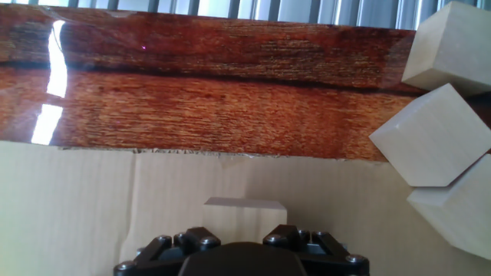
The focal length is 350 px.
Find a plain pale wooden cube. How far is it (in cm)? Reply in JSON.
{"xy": [454, 206], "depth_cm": 27.3}
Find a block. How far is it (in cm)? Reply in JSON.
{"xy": [432, 140], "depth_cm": 27.9}
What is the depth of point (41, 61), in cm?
34.3
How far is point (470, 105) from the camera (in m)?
0.342
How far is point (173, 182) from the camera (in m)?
0.332
